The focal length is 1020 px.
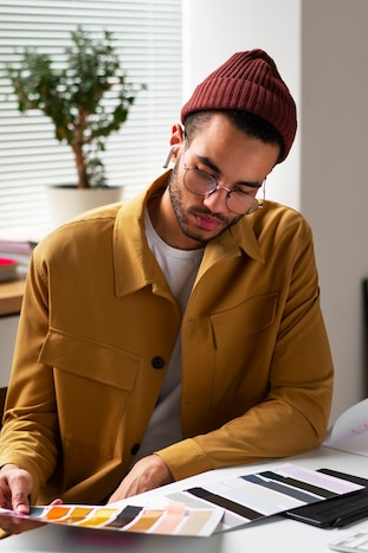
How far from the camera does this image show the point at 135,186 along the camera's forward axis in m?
3.70

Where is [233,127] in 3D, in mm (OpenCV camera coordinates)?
(90, -269, 1854)

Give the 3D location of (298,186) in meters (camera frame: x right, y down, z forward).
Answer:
(0.35, -0.28, 3.14)

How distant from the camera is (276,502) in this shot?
1553 millimetres

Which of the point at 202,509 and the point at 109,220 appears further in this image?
the point at 109,220

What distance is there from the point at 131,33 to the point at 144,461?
2.19 m

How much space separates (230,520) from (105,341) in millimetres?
536

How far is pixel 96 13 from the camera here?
349 cm

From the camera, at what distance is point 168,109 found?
376cm

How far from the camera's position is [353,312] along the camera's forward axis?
11.3 ft

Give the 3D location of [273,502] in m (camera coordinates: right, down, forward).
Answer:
(0.14, 0.34, 1.55)

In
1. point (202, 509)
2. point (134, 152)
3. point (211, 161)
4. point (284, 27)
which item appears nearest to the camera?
point (202, 509)

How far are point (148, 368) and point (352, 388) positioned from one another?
1.70m

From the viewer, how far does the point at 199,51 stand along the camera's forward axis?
3.31m

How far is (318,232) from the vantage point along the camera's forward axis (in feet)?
10.6

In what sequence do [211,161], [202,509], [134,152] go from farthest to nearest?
[134,152]
[211,161]
[202,509]

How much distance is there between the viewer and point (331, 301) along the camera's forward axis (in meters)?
3.34

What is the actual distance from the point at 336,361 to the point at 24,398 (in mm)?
1698

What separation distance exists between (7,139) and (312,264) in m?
1.53

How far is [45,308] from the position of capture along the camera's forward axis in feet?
6.28

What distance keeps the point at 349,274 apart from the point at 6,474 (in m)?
1.92

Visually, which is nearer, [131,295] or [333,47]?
[131,295]
